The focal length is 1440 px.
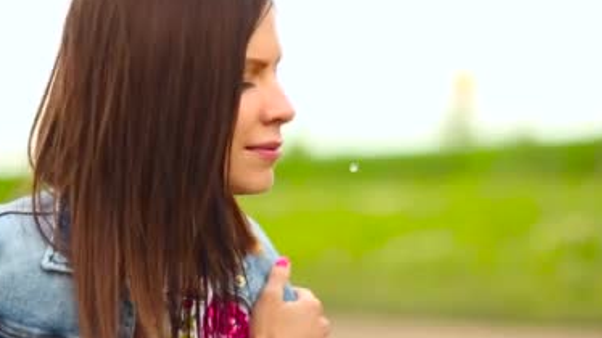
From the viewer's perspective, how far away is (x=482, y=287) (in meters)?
10.5

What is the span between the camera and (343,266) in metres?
12.0

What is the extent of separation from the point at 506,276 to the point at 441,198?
3.73 metres

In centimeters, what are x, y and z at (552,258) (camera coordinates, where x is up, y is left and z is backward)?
(-70, -197, -1125)

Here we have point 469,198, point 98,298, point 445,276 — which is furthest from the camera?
point 469,198

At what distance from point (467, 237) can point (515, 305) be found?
310cm

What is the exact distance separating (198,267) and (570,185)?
1273 cm

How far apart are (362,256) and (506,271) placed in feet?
5.82

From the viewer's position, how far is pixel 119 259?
1.72 meters

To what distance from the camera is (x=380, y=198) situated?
15.1 m

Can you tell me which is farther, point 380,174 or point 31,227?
point 380,174

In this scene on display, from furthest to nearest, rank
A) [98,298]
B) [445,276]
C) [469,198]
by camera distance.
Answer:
[469,198], [445,276], [98,298]

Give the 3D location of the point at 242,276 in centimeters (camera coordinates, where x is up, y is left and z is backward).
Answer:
(-14, 8, -186)

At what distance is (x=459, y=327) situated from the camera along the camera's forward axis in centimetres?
918

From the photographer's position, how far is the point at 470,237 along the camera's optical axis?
12680 mm

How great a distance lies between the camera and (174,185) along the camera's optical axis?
5.76 ft

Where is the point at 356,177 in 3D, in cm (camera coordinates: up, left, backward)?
(-10, -64, -1674)

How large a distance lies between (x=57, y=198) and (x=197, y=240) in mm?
178

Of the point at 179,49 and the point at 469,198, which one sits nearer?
the point at 179,49

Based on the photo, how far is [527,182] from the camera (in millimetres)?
15041

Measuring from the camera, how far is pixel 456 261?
37.8 ft

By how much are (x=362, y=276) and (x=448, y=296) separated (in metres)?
1.44

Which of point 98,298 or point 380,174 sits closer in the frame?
point 98,298
